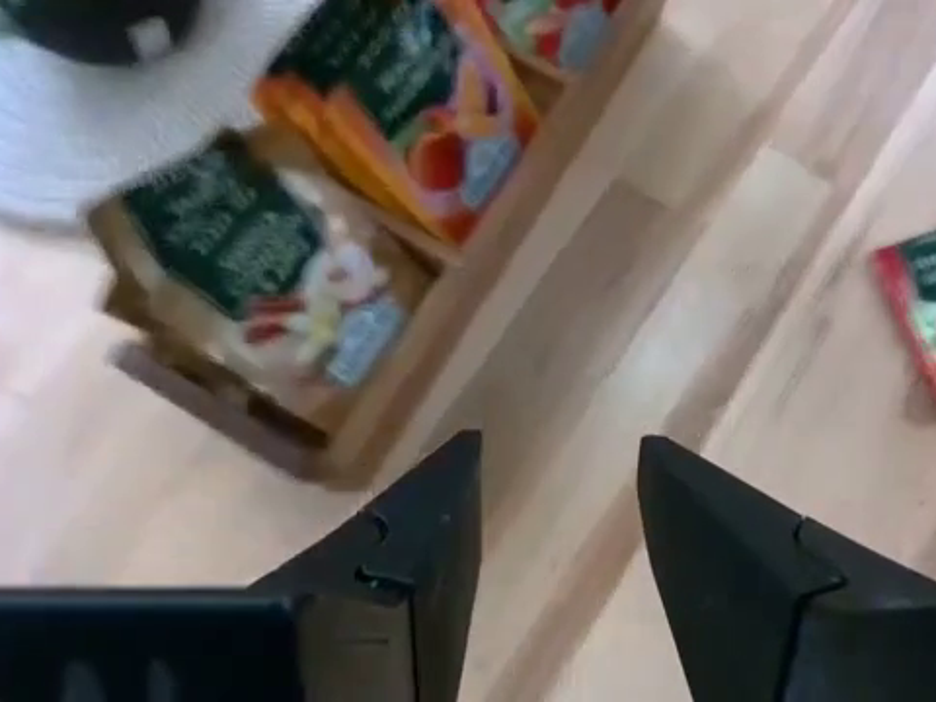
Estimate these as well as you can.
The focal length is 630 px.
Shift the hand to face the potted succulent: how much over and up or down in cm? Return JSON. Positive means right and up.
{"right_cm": -15.6, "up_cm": 8.8}

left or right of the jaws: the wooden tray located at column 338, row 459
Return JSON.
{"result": "left"}

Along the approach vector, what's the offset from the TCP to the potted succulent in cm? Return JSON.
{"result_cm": 15.3}

